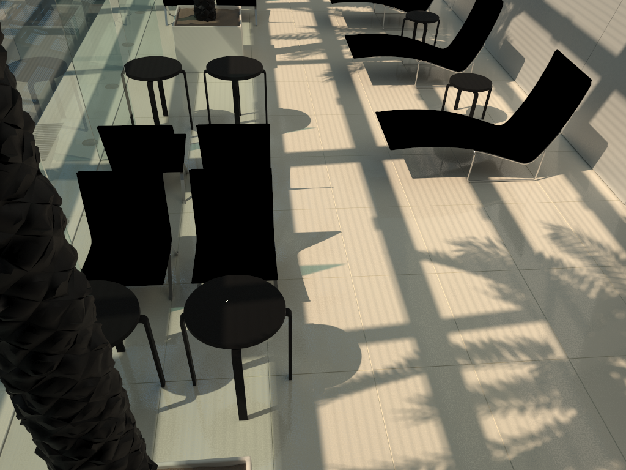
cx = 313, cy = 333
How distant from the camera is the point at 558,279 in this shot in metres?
5.08

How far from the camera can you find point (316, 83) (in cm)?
806

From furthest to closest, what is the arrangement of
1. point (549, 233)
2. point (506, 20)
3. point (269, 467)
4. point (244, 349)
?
point (506, 20), point (549, 233), point (244, 349), point (269, 467)

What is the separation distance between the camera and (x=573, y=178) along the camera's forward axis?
6384 mm

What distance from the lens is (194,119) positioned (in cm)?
713

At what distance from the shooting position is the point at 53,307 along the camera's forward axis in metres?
1.07

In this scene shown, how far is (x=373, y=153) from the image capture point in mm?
6646

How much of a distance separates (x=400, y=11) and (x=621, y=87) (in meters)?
5.97

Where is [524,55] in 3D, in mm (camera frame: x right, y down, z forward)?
(3246, -4260, 8167)

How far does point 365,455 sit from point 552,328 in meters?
2.14

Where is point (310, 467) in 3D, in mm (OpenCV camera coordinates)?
(-19, 906, 3635)

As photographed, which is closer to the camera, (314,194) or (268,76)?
(314,194)

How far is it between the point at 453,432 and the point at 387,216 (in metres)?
2.71

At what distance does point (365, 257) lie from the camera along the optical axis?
5.22m

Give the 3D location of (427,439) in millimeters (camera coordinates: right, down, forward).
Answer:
(821, 750, 3818)

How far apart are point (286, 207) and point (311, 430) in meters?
2.83

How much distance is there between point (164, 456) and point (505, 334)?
294 centimetres

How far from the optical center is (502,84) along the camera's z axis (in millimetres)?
8270

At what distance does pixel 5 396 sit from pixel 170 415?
1.14m

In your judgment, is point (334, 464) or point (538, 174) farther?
point (538, 174)

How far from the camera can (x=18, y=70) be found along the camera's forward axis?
166 inches

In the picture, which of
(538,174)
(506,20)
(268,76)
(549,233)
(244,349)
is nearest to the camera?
(244,349)
